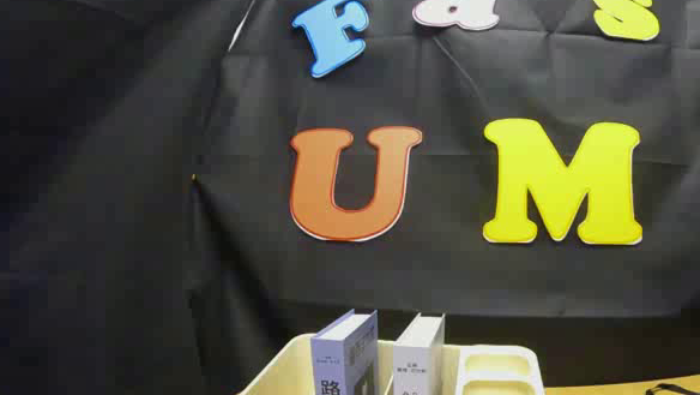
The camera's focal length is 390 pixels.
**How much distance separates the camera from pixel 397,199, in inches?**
Approx. 31.7 in.

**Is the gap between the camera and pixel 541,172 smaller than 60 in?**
Yes.

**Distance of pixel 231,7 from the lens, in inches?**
Approx. 42.0 in.

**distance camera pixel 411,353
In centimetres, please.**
Approx. 30.8 cm.

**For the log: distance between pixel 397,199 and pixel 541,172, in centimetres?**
Approx. 31.1 cm.

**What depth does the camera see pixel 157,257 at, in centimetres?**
Approx. 84.4 cm.

